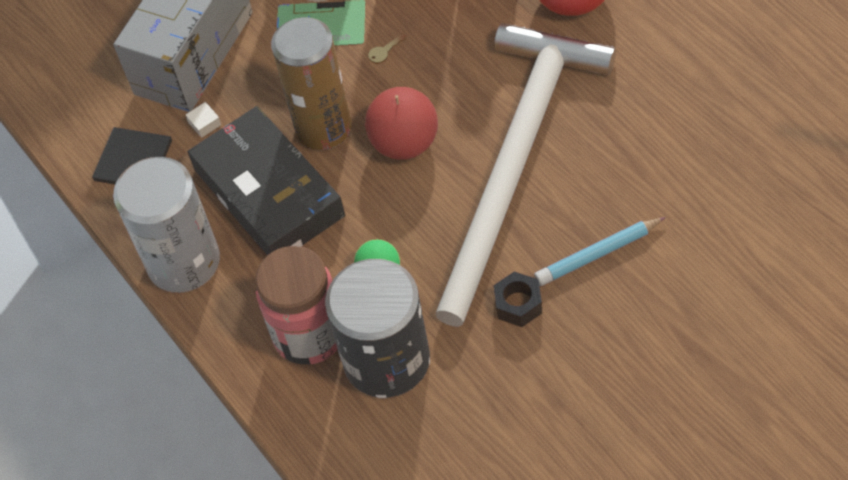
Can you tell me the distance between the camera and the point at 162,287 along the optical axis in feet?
4.67

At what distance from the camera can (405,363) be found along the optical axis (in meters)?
1.31

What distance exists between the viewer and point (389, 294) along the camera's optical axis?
1.28 metres

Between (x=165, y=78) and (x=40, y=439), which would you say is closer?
(x=165, y=78)

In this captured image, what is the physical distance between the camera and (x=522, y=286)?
138.4cm

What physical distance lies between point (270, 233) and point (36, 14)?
1.283 feet

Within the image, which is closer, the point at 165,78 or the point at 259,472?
the point at 165,78

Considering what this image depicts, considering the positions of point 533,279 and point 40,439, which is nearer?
point 533,279

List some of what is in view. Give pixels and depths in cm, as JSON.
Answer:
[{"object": "box", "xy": [266, 182], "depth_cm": 144.2}]

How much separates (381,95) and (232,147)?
0.14m

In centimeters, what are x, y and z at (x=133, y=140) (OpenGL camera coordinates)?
(-27.1, 9.3, -151.3)

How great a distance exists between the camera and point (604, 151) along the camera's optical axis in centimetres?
146.4

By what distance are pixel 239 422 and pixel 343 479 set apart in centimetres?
11.2

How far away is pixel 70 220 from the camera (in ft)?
7.11

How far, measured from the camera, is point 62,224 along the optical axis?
2.16 metres

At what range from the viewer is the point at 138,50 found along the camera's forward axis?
1477mm

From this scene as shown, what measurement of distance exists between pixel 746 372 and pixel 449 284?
0.846 feet

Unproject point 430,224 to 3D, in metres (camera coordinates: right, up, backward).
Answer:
(0.006, 0.014, -1.441)
